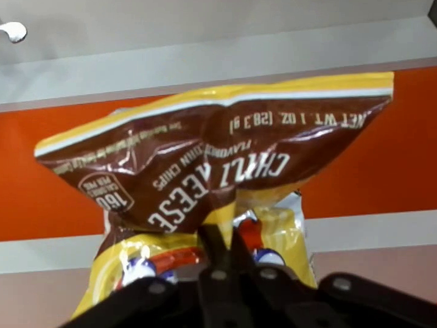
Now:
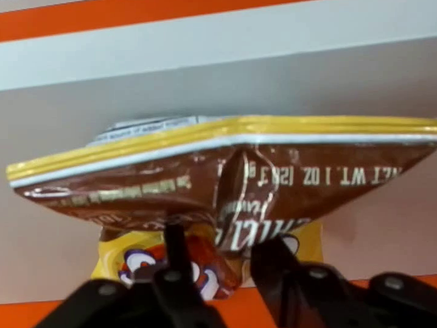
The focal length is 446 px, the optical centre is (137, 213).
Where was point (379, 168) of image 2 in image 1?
moved
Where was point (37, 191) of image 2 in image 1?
moved
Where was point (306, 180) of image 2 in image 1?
moved
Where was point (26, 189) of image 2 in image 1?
moved
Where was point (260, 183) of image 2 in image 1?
moved
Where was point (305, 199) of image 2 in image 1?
moved
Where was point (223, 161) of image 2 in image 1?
moved
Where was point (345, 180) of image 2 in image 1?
moved
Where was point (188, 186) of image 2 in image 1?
moved
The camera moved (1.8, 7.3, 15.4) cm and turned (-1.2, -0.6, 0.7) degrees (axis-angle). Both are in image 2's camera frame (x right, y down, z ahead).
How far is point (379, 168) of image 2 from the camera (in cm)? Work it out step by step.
In image 1: it moved, so can't triangulate
Depth ≈ 12.8 cm
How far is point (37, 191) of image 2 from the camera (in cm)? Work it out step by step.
In image 1: it moved, so can't triangulate
Depth ≈ 14.1 cm
